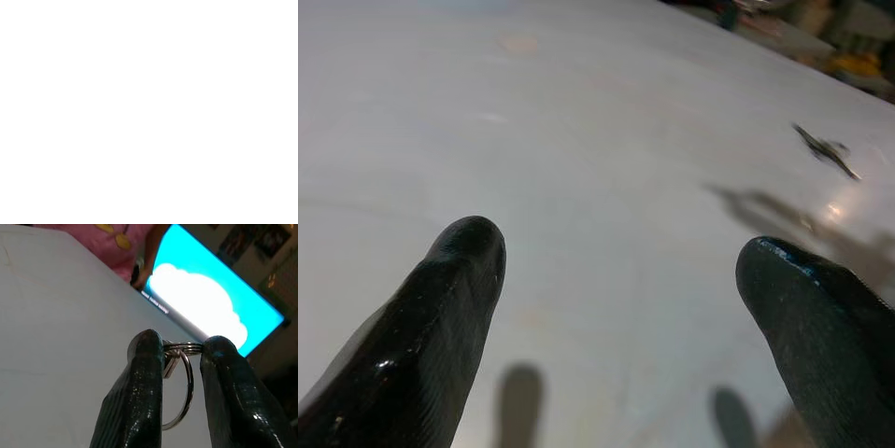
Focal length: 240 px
pixel (102, 252)/pixel (33, 312) closer to camera - pixel (33, 312)
estimated depth of pixel (154, 363) - 7.4 centimetres
distance from camera to pixel (115, 231) - 93.6 centimetres
deeper of pixel (123, 260) and pixel (267, 397) - pixel (123, 260)
pixel (256, 411) observed depth - 5.9 centimetres
